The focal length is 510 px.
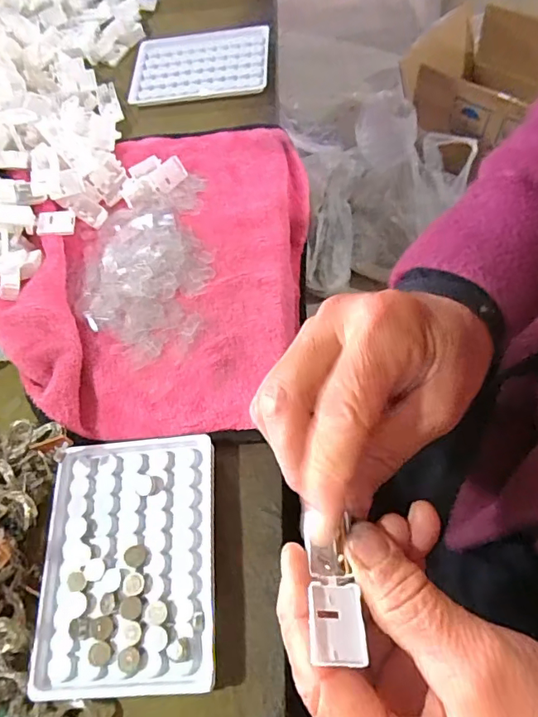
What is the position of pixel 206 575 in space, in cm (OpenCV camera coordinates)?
(-3.4, 11.7, 27.5)

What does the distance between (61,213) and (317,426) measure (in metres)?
0.29

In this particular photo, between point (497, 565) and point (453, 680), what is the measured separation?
235mm

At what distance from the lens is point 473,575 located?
1.207ft

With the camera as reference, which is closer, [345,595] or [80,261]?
[345,595]

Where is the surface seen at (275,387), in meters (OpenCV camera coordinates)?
(0.003, 0.012, 0.209)

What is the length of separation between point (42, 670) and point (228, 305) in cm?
23.8

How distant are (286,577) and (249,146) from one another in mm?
351

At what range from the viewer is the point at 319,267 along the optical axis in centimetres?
114.8

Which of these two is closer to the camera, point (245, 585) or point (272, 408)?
point (272, 408)

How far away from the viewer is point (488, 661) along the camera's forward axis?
0.16 m

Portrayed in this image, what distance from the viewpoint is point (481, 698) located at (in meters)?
0.16

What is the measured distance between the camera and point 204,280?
374mm

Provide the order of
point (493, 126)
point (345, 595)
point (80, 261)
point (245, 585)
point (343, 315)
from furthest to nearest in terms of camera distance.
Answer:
point (493, 126)
point (80, 261)
point (245, 585)
point (343, 315)
point (345, 595)

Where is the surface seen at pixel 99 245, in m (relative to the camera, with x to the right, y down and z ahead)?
(-0.131, -0.087, 0.395)

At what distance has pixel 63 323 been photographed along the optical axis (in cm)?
34.7

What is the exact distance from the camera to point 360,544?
0.643 ft

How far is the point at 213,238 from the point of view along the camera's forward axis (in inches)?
15.47

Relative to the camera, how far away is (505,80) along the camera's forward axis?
1.22m

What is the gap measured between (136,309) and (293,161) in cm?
19.7

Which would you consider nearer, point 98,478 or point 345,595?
point 345,595

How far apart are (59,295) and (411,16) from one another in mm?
1863

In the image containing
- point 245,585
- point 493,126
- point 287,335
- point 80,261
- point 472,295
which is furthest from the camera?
point 493,126
